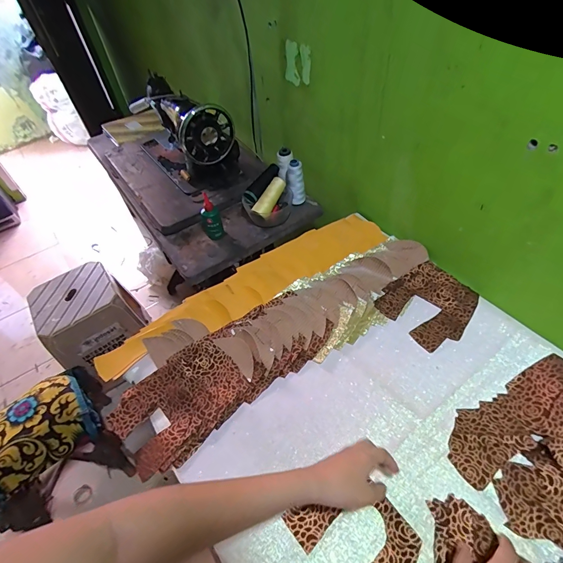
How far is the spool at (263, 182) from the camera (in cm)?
85.0
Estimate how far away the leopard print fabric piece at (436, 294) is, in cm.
65.0
